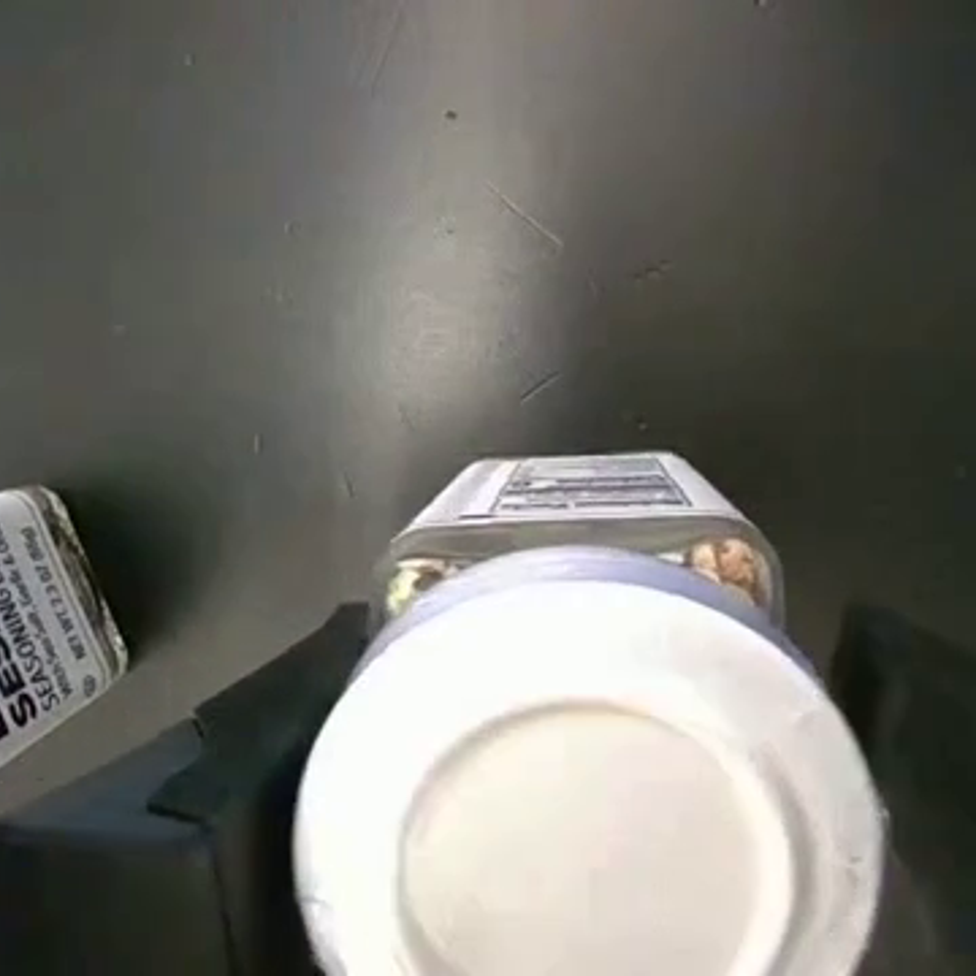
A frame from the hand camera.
Distance of the white cap at pixel (364,811) from the gripper fingertips (cm)? Digits only.

4.8

